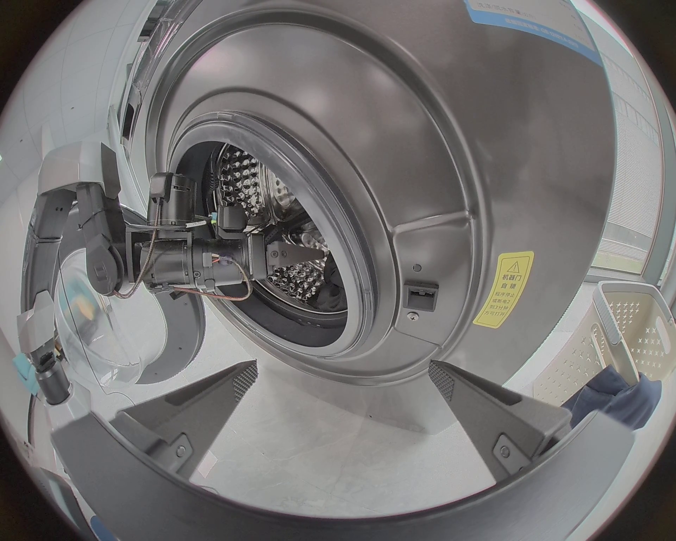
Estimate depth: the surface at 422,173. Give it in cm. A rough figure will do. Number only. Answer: 7
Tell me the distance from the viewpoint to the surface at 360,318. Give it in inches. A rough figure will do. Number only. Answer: 6
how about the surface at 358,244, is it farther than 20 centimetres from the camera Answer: No
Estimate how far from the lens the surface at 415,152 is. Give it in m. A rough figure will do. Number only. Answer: 0.06
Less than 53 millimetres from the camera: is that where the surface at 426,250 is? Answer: No
